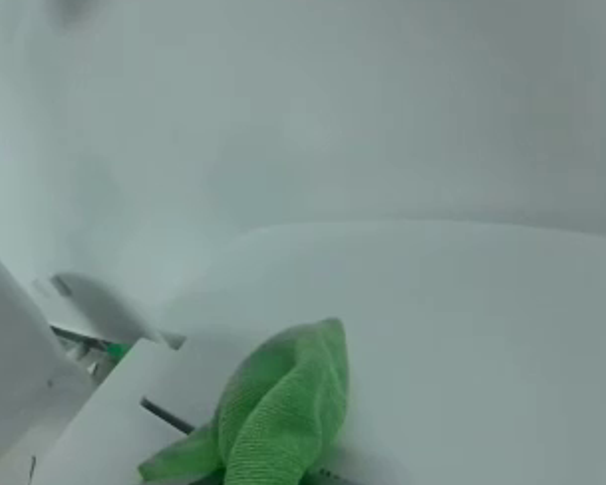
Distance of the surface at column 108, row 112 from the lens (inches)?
16 inches.
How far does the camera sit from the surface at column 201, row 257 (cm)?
50 centimeters.
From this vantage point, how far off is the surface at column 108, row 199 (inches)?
20 inches.
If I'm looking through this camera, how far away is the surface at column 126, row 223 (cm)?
53 centimeters.
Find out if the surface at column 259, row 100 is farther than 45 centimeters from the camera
No.
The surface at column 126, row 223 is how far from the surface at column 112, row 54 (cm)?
30 centimeters.
